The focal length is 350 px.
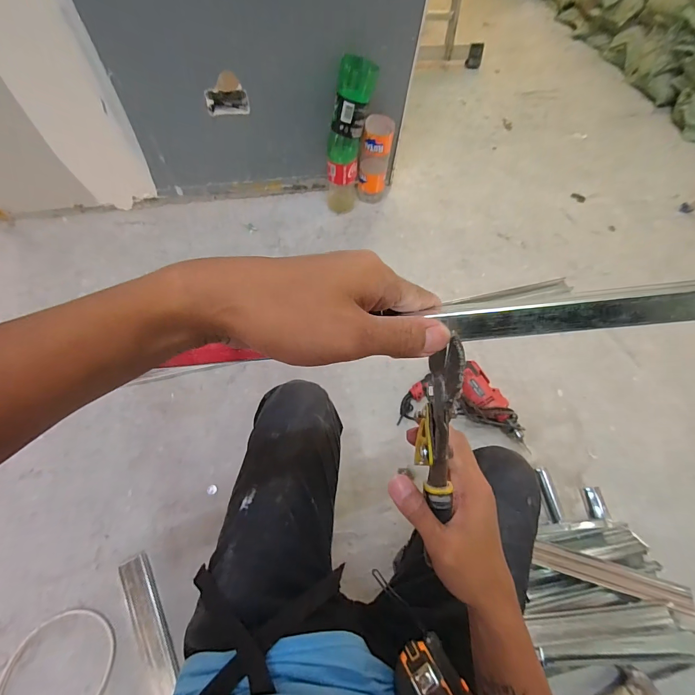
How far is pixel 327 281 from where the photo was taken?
167 mm

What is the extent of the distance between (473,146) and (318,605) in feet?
5.227

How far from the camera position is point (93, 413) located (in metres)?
0.862

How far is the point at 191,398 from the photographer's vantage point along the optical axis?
879 millimetres

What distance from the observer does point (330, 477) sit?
0.518m

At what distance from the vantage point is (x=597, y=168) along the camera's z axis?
135.1 cm

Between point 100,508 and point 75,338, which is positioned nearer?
point 75,338

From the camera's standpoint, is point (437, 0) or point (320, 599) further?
point (437, 0)

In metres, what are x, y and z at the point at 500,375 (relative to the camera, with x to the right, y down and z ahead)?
(0.430, 0.077, 0.970)

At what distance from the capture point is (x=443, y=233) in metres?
1.193

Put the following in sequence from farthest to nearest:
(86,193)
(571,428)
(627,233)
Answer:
1. (627,233)
2. (86,193)
3. (571,428)

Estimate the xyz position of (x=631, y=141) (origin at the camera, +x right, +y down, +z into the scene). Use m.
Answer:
(1.169, -0.846, 1.422)

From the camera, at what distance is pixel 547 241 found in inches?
47.66

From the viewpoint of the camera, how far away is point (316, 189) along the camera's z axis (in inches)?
49.45

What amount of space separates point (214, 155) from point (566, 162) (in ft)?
4.319

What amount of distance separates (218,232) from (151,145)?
28.6 cm

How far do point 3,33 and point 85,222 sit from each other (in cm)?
47.7

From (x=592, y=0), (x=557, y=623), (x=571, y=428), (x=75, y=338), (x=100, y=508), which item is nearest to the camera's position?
(x=75, y=338)

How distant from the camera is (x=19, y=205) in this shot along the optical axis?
3.481 feet

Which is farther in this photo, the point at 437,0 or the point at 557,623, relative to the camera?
the point at 437,0

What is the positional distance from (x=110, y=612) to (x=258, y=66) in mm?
1310

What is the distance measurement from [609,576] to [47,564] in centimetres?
114.1

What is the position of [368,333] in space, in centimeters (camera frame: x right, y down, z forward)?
(1.0, -0.7, 16.8)
